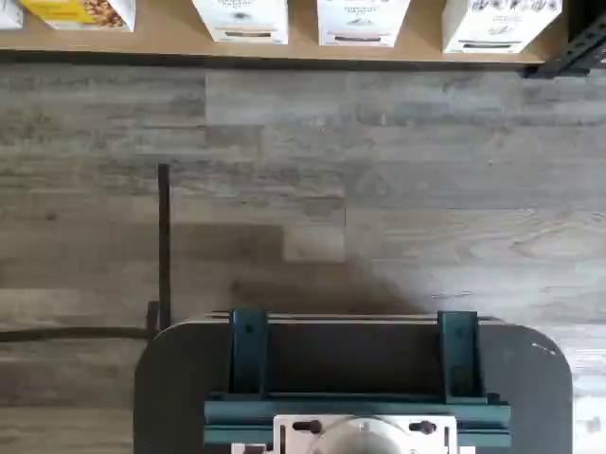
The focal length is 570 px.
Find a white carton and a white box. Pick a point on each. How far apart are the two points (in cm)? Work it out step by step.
White carton: at (347, 23), depth ≈ 81.3 cm
White box: at (476, 26), depth ≈ 78.8 cm
Offset across the image ≈ 17.5 cm
Depth offset = 81.3 - 78.8 = 2.5 cm
Distance = sqrt(offset across the image^2 + depth offset^2) = sqrt(17.5^2 + 2.5^2) = 17.7 cm
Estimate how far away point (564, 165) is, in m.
0.983
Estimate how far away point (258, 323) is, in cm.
62.1
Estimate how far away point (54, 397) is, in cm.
100.1
